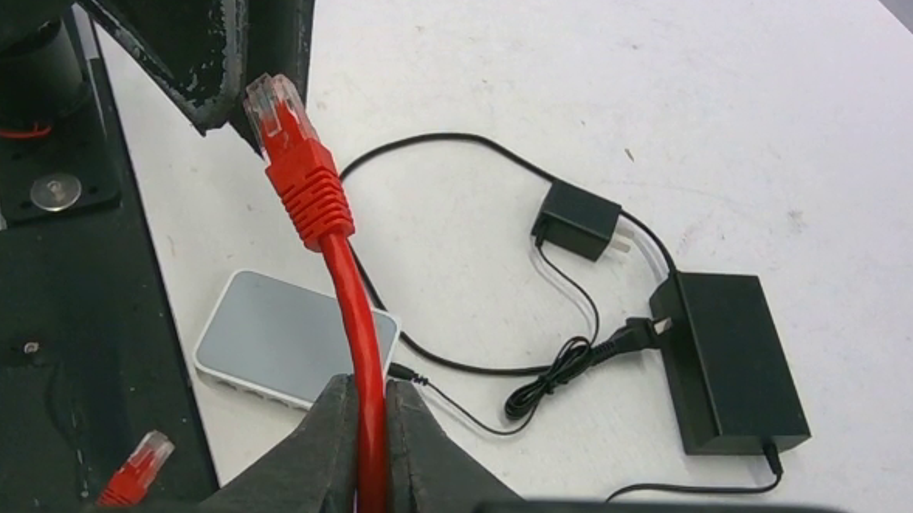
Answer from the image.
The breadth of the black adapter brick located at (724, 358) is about 6.6 centimeters.
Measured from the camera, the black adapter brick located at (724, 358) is 38.4 centimeters away.
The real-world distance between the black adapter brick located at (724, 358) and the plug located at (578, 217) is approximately 12.4 centimeters.
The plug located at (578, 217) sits 43.8 centimeters from the camera.
